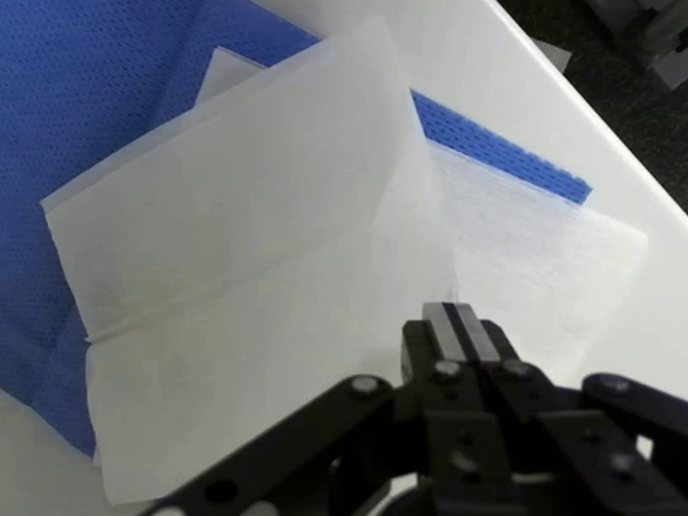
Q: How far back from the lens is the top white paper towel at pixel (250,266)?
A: That's 26.9 centimetres.
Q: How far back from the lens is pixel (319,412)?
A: That's 10.9 centimetres.
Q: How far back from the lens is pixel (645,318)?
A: That's 23.9 centimetres.
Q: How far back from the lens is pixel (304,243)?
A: That's 26.2 centimetres.
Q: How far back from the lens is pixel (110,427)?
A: That's 30.2 centimetres.
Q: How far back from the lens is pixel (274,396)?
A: That's 27.0 centimetres.
